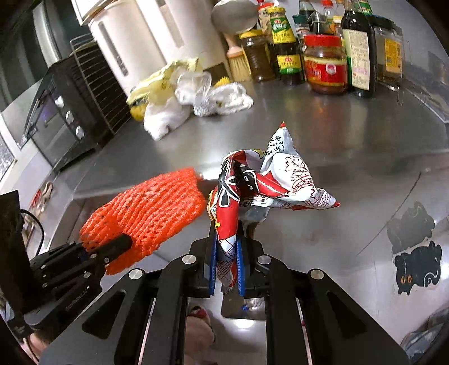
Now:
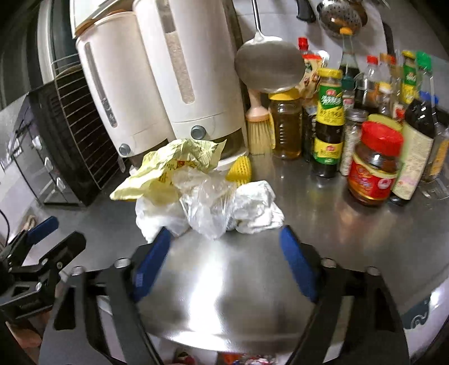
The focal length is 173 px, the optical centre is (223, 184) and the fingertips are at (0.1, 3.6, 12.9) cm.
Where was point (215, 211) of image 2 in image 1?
[199, 93]
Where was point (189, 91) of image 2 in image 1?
[180, 39]
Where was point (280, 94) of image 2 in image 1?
[246, 33]
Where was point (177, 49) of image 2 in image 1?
[168, 15]
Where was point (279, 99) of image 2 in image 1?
[246, 36]
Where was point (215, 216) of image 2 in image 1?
[198, 94]
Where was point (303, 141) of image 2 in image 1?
[274, 66]
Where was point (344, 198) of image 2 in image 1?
[310, 95]
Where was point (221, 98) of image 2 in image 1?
[205, 42]
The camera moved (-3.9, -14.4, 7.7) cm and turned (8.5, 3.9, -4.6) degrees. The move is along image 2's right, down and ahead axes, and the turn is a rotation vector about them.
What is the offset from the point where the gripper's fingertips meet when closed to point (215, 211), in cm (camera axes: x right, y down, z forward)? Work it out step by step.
Same point in image 1: (199, 93)
Lens distortion: too large to triangulate
Depth by eye: about 18.4 cm
Right of the camera = (x - centre x) * depth / focal length = (215 - 223) * 18.4 / 173 = -0.9 cm
Down from the camera = (y - centre y) * depth / focal length = (211 - 184) * 18.4 / 173 = 2.9 cm
From the fingertips = (right, down, depth) - fingertips = (-0.9, 2.9, 18.4) - (0.1, 3.6, 12.9) = (-1.0, -0.7, 5.5) cm
Between the fingers? no
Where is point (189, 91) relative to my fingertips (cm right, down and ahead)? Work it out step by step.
Same point in image 1: (180, 39)
Lens distortion: too large to triangulate
Depth by eye: about 24.4 cm
Right of the camera: about -5.5 cm
Down from the camera: about -15.0 cm
From the fingertips = (right, down, depth) - fingertips = (-5.5, -15.0, 24.4) - (0.1, 3.6, 12.9) = (-5.6, -18.6, 11.5) cm
Between the fingers? no
